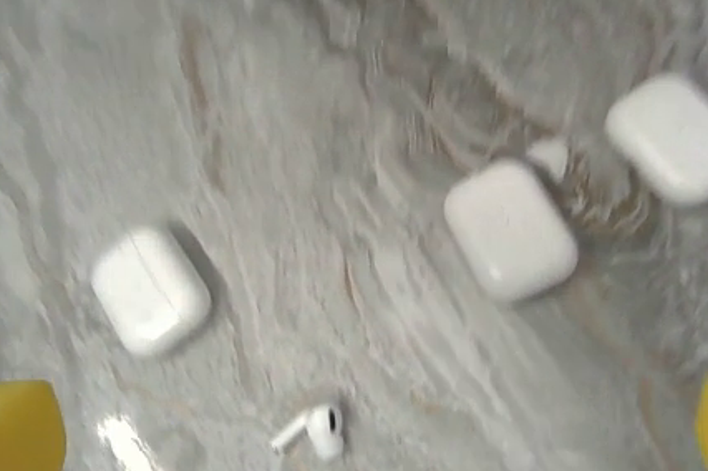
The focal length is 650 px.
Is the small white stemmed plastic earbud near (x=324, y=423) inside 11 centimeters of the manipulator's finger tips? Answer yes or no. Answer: no
